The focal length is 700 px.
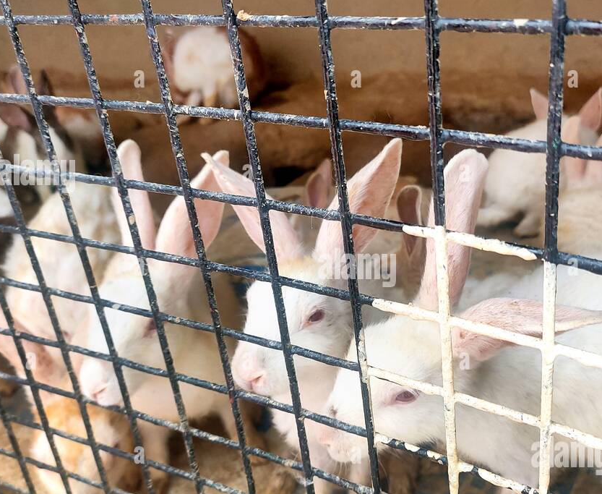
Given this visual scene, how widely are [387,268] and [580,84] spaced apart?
2.85 metres

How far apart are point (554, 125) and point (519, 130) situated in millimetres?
3538

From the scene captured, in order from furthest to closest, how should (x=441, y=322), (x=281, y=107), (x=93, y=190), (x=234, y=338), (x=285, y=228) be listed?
(x=281, y=107) → (x=93, y=190) → (x=285, y=228) → (x=234, y=338) → (x=441, y=322)

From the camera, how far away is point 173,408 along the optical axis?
300cm

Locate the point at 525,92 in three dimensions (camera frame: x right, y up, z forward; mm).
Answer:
(1503, 1031, 4666)

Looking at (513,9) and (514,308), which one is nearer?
(514,308)

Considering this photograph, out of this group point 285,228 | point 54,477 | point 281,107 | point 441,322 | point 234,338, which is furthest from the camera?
point 281,107

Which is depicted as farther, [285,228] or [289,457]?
[289,457]

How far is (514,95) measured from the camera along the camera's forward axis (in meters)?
4.70

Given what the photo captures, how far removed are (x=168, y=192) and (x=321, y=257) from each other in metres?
0.80

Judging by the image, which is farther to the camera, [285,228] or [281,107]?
[281,107]

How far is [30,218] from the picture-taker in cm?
454

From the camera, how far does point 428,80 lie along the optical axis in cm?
109

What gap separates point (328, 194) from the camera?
3021 millimetres

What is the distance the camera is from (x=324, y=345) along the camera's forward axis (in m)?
2.35

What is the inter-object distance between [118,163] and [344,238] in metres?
0.60

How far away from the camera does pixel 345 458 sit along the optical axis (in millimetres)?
2039

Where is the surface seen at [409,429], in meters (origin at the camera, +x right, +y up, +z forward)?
(0.33, -0.55, 2.08)

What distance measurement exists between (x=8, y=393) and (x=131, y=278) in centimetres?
141

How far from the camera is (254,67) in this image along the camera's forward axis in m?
5.41

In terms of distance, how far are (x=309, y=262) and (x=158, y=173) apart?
9.70ft

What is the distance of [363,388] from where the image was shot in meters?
1.47

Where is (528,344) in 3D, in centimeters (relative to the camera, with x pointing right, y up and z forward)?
(40, -17, 121)
